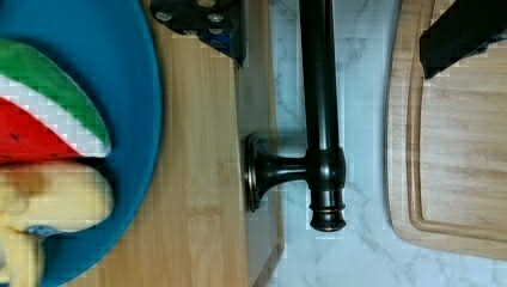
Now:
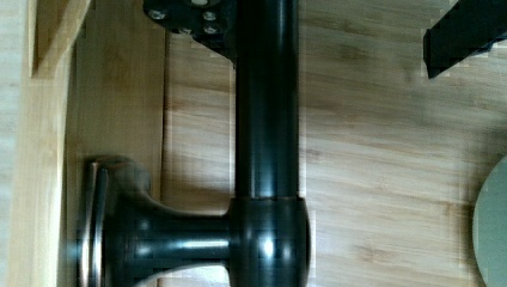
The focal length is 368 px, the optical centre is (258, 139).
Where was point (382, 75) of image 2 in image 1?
out of view
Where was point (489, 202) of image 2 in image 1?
out of view
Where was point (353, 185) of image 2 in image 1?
out of view
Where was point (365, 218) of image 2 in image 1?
out of view
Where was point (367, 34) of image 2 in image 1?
out of view
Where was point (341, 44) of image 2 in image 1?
out of view
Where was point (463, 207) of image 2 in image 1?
out of view
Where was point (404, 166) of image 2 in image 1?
out of view
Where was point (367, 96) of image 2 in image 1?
out of view
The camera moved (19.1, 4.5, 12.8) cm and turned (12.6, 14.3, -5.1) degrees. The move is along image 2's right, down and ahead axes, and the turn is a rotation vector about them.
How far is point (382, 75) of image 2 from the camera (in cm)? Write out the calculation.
Same point in image 1: out of view, so can't triangulate
Depth by eye ≈ 19.7 cm
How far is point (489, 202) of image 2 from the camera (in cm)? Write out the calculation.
Same point in image 1: out of view, so can't triangulate
Depth by eye ≈ 18.1 cm
